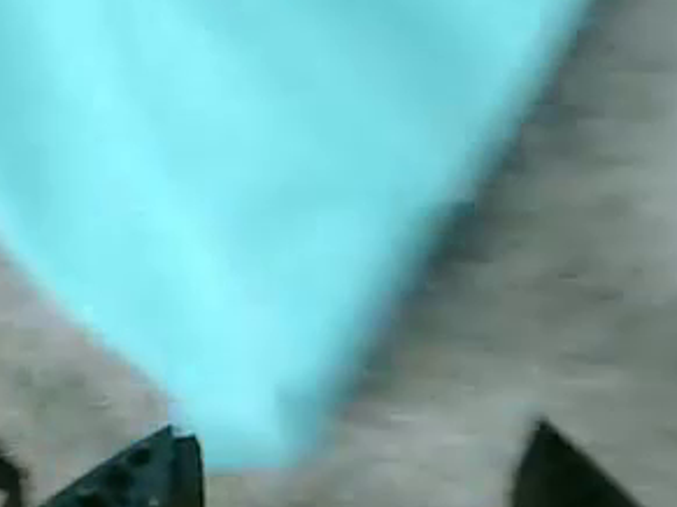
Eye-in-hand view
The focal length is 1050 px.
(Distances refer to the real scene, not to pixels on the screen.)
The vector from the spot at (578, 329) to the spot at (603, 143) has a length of 3.0 cm.
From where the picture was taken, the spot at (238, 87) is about 15.5 cm away.
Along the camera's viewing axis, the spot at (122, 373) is 18.8 cm out.
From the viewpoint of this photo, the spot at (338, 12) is 14.6 cm away.
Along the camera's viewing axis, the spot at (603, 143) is 14.8 cm out.
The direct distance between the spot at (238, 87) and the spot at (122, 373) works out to 6.2 cm.
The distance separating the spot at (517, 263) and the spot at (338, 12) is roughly 4.5 cm.
